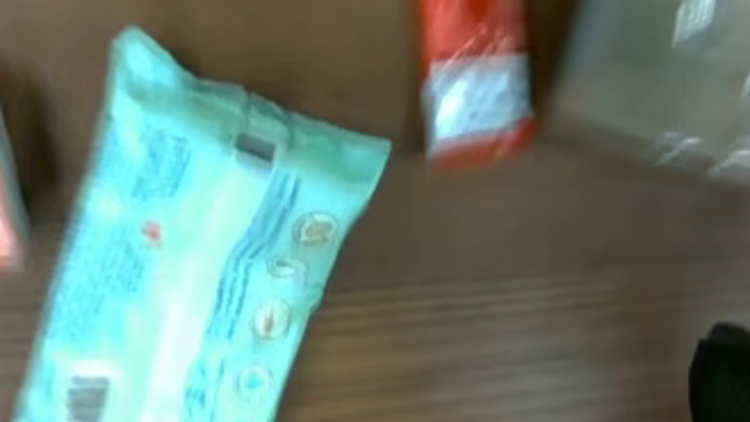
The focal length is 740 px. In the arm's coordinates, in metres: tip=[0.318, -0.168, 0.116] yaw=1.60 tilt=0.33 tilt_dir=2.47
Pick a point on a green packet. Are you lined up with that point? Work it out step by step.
Green packet: at (229, 183)
Going straight down, the gripper lands at: (238, 161)
Gap right in the picture ≈ -0.002 m
Gap up in the picture ≈ -0.006 m
Picture right, in the arm's axes = (cos(yaw), sin(yaw)) = (cos(1.60), sin(1.60)) = (-0.029, 1.000)
Picture up, in the arm's axes = (-sin(yaw), cos(yaw)) = (-1.000, -0.029)
Move = gap right × picture right + gap up × picture up = -0.002 × (-0.029, 1.000) + (-0.006) × (-1.000, -0.029) = (0.006, -0.002) m
New position = tip + move = (0.318, -0.168) + (0.006, -0.002) = (0.324, -0.170) m
Distance to move = √(0.006² + (-0.002)²) = 0.006 m
Lined up (within 0.02 m)? 0.006 < 0.02, so yes
